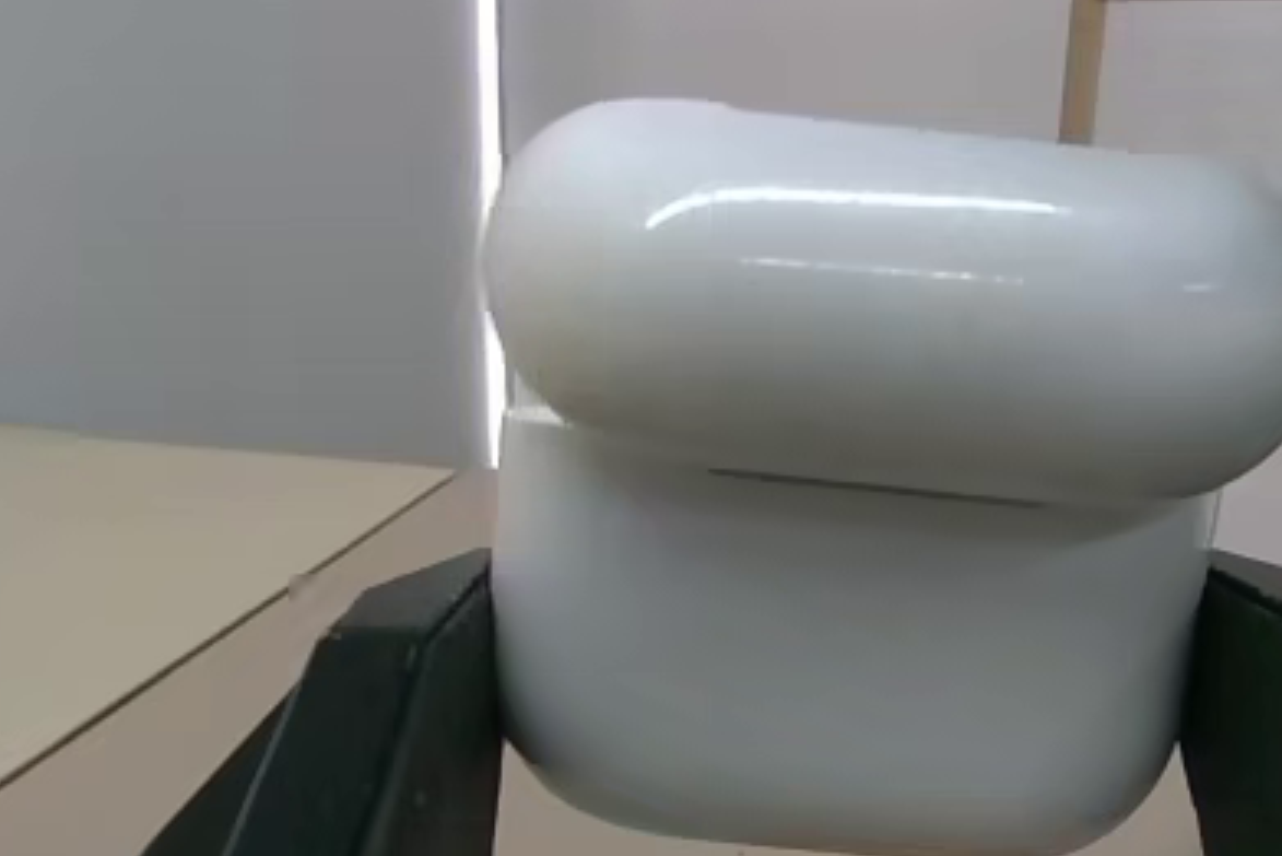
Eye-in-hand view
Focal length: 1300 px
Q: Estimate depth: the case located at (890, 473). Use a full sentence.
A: The camera is separated from the case located at (890, 473) by 78 mm.
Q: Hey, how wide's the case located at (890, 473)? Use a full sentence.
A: The true width of the case located at (890, 473) is 48 mm.
